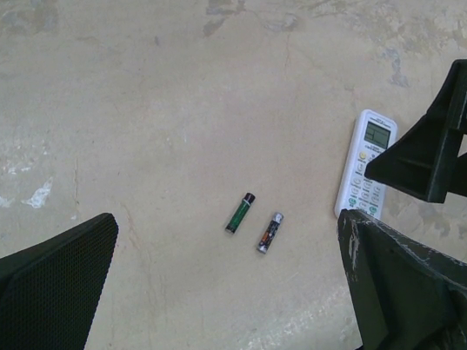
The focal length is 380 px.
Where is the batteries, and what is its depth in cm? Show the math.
Location: (240, 213)
Edges: (229, 231), (251, 193)
Span in pixels = sqrt((251 - 229)^2 + (231 - 193)^2) = 44 px
Actual span: about 4.2 cm
Distance = focal length * actual span / span in pixels = 380 * 4.2 / 44 = 36.3 cm
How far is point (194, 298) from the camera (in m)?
0.338
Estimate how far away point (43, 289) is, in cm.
8.9
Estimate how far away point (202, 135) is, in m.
0.382
